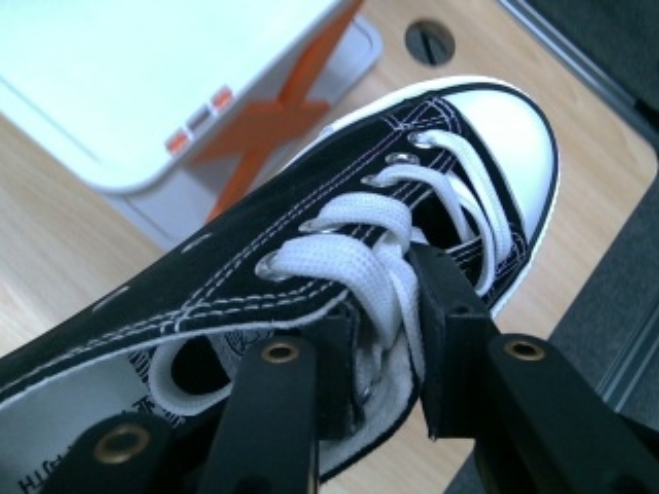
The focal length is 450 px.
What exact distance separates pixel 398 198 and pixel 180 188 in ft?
0.863

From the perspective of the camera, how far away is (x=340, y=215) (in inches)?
3.95

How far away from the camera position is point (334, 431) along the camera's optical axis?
82mm

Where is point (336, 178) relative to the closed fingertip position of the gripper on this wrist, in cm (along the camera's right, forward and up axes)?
(-0.9, 0.8, 2.5)

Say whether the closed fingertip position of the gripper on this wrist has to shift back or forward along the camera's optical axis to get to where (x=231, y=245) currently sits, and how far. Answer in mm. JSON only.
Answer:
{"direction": "back", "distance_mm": 19}

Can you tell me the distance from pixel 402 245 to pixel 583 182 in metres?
0.388

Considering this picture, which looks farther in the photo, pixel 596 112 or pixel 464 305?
pixel 596 112

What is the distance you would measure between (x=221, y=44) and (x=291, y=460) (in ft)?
0.608

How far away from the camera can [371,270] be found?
0.087 m

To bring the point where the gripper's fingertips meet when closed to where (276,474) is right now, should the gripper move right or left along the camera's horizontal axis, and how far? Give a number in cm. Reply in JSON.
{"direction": "left", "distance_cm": 1.6}

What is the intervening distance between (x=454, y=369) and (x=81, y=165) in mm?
159

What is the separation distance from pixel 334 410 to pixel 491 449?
0.089 feet

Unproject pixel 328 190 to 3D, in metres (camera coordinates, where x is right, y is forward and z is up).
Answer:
(0.000, 0.114, 0.014)

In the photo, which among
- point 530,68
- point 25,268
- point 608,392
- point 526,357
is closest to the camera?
point 526,357

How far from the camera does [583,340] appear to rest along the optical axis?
1.074 meters

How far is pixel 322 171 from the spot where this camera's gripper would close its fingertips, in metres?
0.032

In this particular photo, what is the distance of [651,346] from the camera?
1098 mm

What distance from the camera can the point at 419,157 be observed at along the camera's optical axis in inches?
5.19

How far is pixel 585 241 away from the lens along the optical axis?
0.404m

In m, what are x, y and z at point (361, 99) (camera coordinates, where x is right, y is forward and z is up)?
(0.028, 0.388, 0.128)

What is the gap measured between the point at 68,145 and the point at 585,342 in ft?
3.897

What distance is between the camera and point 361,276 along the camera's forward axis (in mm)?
85

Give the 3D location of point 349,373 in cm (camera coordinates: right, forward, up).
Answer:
(0.4, 8.1, -2.3)

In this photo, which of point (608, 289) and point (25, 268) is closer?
point (25, 268)

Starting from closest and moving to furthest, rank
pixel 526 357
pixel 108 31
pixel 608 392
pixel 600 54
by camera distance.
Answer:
pixel 526 357 < pixel 108 31 < pixel 608 392 < pixel 600 54

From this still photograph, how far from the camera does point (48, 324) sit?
0.319 meters

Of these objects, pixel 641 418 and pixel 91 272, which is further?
pixel 641 418
